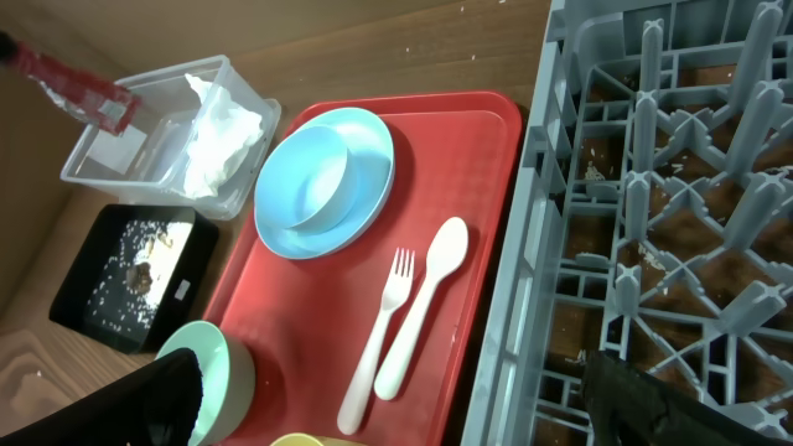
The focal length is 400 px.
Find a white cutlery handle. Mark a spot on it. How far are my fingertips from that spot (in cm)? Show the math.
Where the fingertips would meet: pixel (391, 369), depth ≈ 9.5 cm
White cutlery handle: pixel (398, 358), depth ≈ 31.9 cm
Ahead = object depth − fingertip depth = 31.9 − 9.5 = 22.4 cm
Right of the fingertips ≈ 0.5 cm
Down from the fingertips ≈ 7.4 cm
Distance = √(ahead² + right² + down²) = √(22.4² + 0.5² + 7.4²) = 23.6 cm
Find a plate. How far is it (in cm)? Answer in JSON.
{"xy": [362, 129], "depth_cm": 44.7}
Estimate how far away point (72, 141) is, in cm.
82.7
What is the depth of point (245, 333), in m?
0.42
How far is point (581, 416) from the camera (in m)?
0.25
